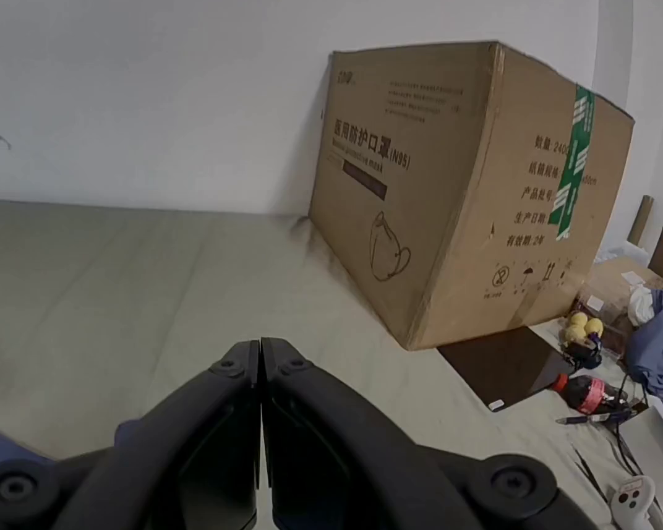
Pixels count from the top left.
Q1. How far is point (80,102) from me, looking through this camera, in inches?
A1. Approx. 26 inches.

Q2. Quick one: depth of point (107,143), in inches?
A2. Approx. 30 inches.

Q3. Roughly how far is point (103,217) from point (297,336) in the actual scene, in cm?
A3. Approx. 59 centimetres.

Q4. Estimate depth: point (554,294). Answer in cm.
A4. Approx. 71 centimetres.

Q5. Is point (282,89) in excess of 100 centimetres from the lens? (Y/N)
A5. N.

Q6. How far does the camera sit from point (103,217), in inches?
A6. Approx. 29 inches.

